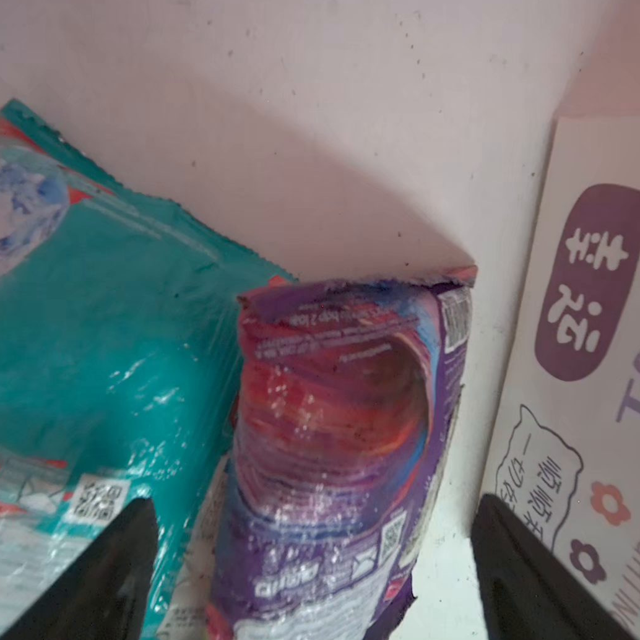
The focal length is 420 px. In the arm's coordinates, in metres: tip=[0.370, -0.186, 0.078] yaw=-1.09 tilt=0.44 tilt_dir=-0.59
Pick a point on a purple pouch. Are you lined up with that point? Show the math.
Purple pouch: pixel (340, 414)
Spot straight below the gripper: (300, 520)
Offset right in the picture ≈ 0.010 m
Offset up in the picture ≈ 0.023 m
Picture right, in the arm's axes = (cos(yaw), sin(yaw)) = (cos(-1.09), sin(-1.09)) = (0.462, -0.887)
Picture up, in the arm's axes = (-sin(yaw), cos(yaw)) = (0.887, 0.462)
Move = offset right × picture right + offset up × picture up = 0.010 × (0.462, -0.887) + 0.023 × (0.887, 0.462) = (0.025, 0.002) m
Target = tip + move = (0.370, -0.186) + (0.025, 0.002) = (0.395, -0.184) m
Distance to move = √(0.025² + 0.002²) = 0.025 m
Lined up (within 0.02 m)? 0.025 ≥ 0.02, so no
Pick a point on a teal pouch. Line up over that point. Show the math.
Teal pouch: pixel (96, 342)
Spot straight below the gripper: (300, 520)
Offset right in the picture ≈ -0.041 m
Offset up in the picture ≈ 0.035 m
Picture right, in the arm's axes = (cos(yaw), sin(yaw)) = (cos(-1.09), sin(-1.09)) = (0.462, -0.887)
Picture up, in the arm's axes = (-sin(yaw), cos(yaw)) = (0.887, 0.462)
Move = offset right × picture right + offset up × picture up = -0.041 × (0.462, -0.887) + 0.035 × (0.887, 0.462) = (0.012, 0.053) m
Target = tip + move = (0.370, -0.186) + (0.012, 0.053) = (0.382, -0.133) m
Distance to move = √(0.012² + 0.053²) = 0.054 m
Lined up before the move (within 0.02 m)? 0.054 ≥ 0.02, so no
